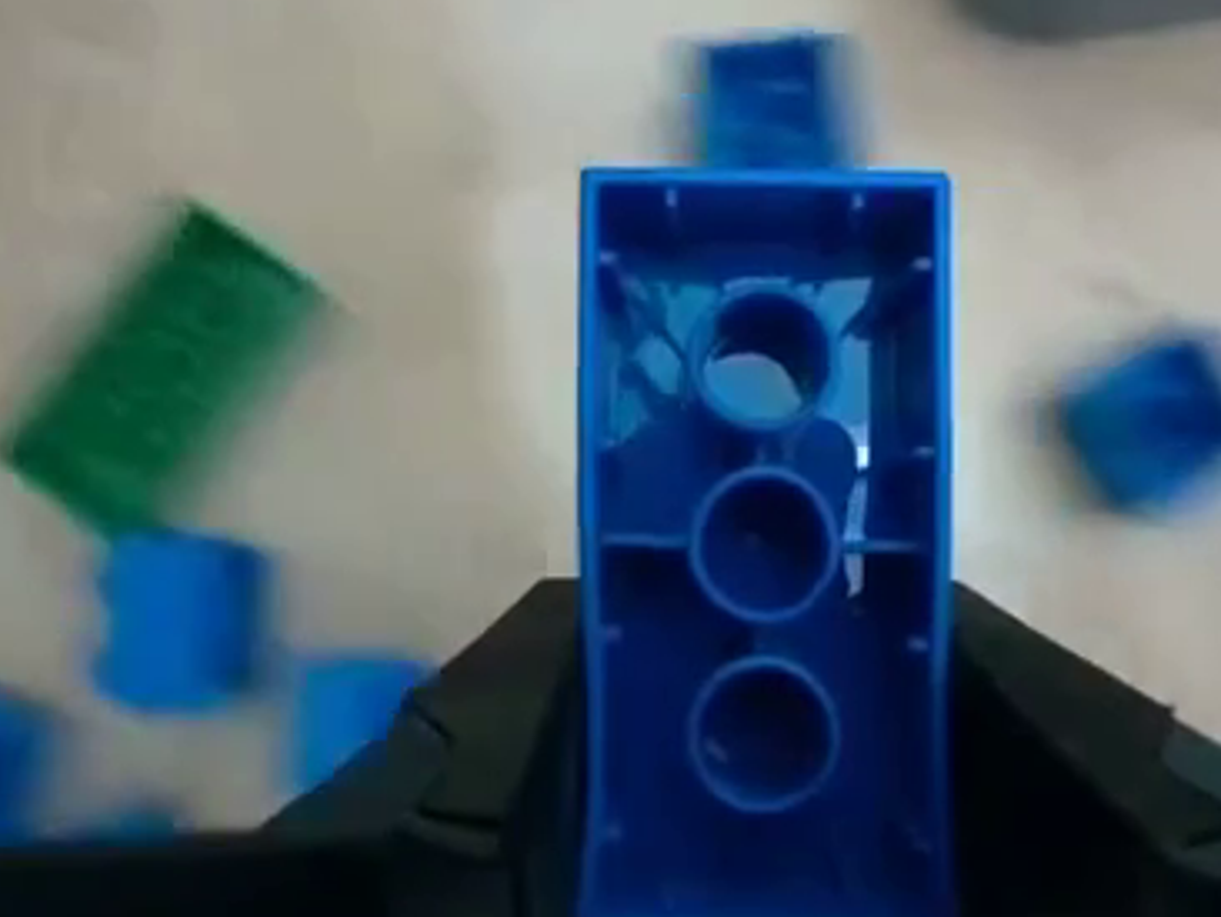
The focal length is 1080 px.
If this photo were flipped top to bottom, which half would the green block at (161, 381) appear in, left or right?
left
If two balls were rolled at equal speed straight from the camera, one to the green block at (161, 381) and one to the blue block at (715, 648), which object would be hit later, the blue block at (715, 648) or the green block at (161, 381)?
the green block
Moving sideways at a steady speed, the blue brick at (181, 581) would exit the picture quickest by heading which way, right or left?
left
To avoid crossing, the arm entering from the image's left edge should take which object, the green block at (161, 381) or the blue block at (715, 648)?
the green block
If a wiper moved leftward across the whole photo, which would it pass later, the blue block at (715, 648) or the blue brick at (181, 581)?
the blue brick
